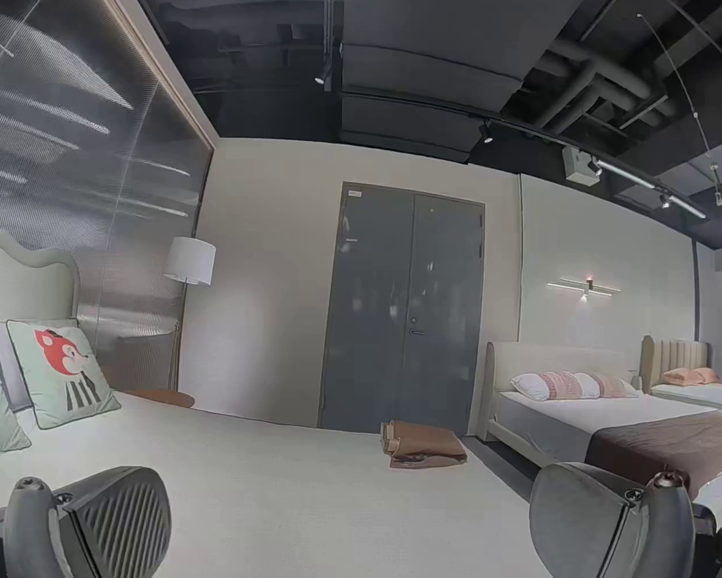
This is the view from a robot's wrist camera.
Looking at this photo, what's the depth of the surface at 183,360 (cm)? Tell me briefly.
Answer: The estimated depth of the surface at 183,360 from the camera is 274.9 centimeters.
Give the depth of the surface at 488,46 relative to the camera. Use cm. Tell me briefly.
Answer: The range from the camera to the surface at 488,46 is 167.4 centimeters.
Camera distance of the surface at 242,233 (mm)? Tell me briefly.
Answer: The surface at 242,233 lies at roughly 2964 millimeters from the camera.
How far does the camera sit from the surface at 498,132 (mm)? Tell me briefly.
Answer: The z-distance from the camera to the surface at 498,132 is 3351 millimeters.
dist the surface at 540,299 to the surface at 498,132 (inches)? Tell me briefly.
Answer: The estimated distance from the surface at 498,132 to the surface at 540,299 is 77.5 inches.
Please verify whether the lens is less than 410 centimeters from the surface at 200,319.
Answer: Yep
